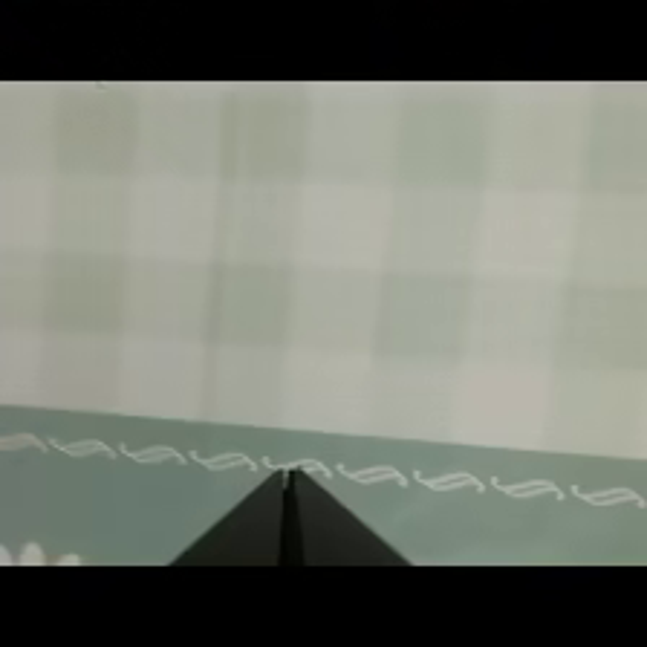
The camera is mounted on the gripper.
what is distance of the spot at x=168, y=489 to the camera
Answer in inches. Somewhere near 13.0 inches.
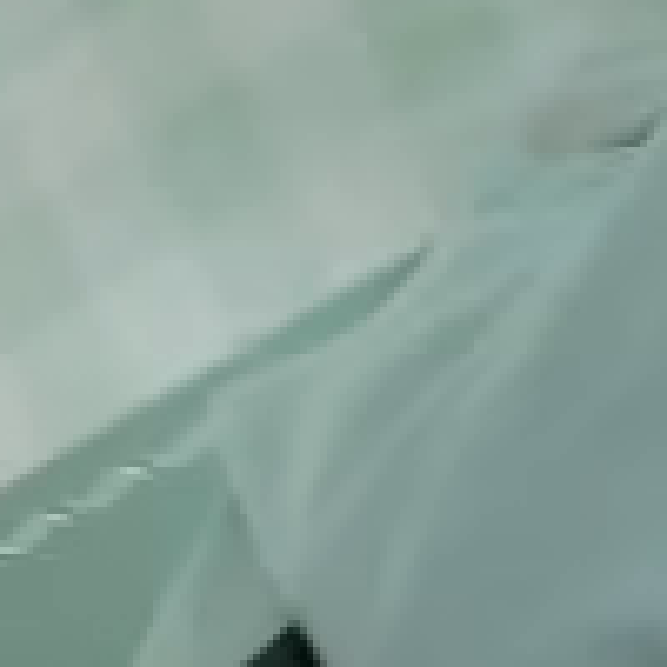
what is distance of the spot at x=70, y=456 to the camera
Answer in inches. Somewhere near 20.5 inches.
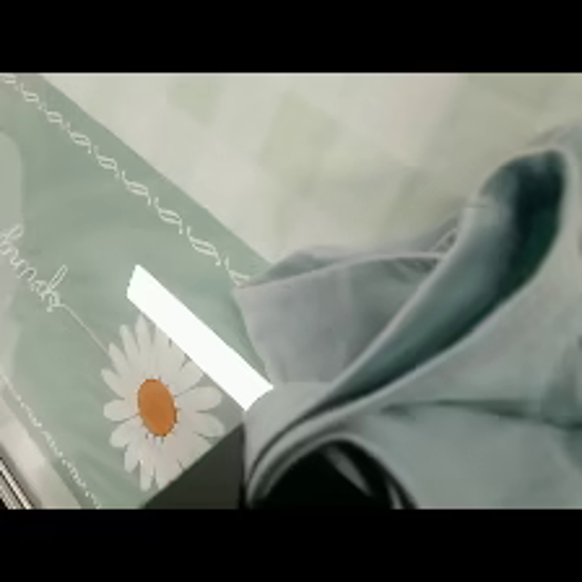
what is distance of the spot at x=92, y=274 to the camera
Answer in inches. Somewhere near 17.5 inches.
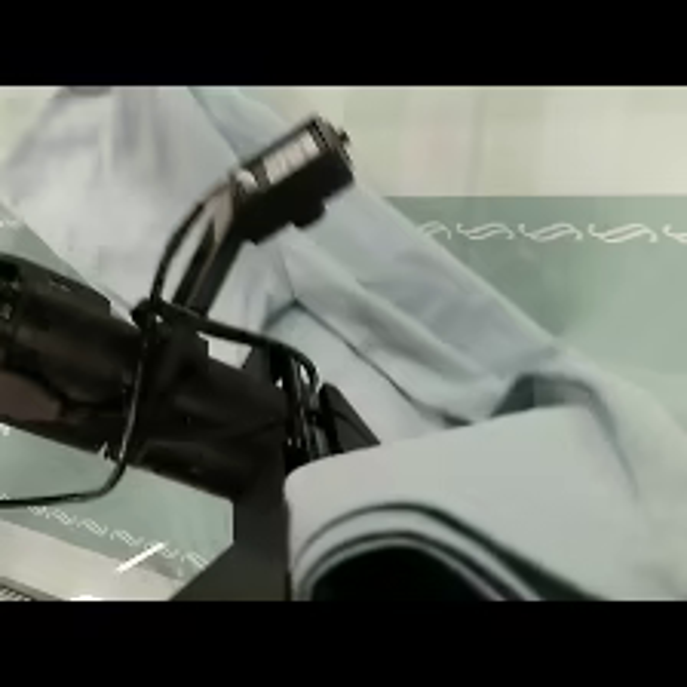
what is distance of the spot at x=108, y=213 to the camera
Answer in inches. Somewhere near 19.8 inches.
